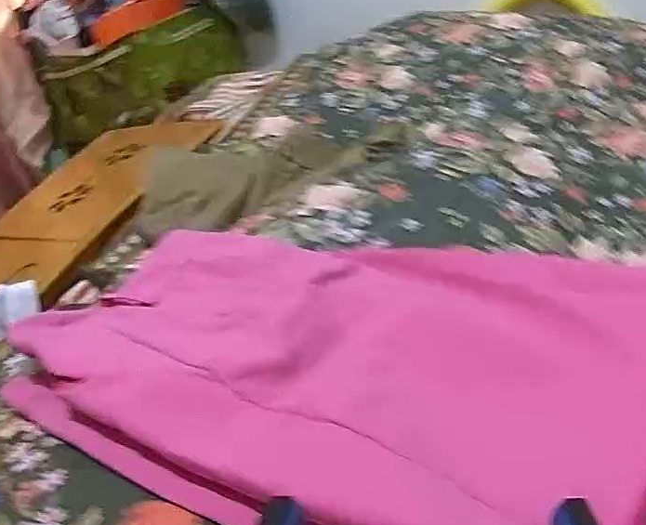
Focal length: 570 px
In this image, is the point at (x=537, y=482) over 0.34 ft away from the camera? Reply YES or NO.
YES
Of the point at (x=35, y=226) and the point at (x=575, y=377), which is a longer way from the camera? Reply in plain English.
The point at (x=35, y=226) is the more distant one.
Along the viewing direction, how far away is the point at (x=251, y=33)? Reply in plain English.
It's roughly 6.2 ft from the lens.
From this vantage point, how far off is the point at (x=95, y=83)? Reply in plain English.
About 5.6 ft from the camera.
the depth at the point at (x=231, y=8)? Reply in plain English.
Somewhere near 5.7 ft.
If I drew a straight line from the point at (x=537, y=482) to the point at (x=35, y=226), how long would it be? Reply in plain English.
Somewhere around 2.9 ft.
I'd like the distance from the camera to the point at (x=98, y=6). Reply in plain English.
I'd say 5.6 ft.
